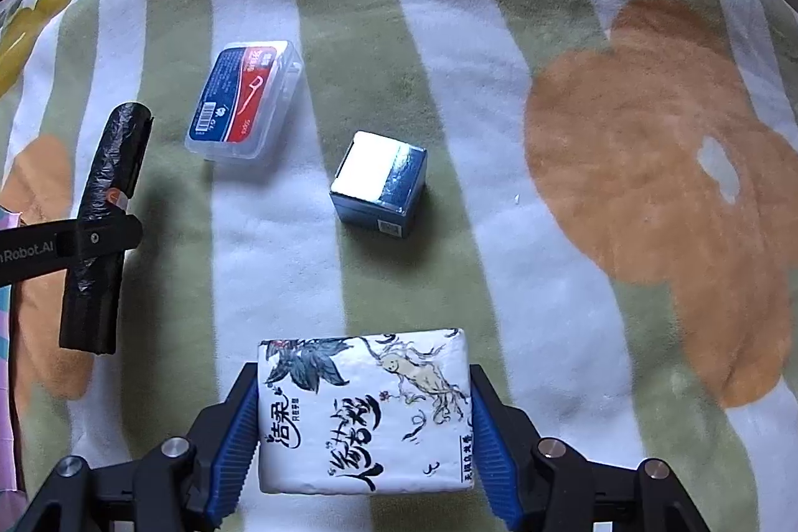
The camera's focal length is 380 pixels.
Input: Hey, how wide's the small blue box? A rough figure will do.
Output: 4cm
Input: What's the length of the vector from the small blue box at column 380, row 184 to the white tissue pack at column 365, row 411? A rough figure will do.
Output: 11cm
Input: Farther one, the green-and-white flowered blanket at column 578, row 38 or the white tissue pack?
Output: The green-and-white flowered blanket
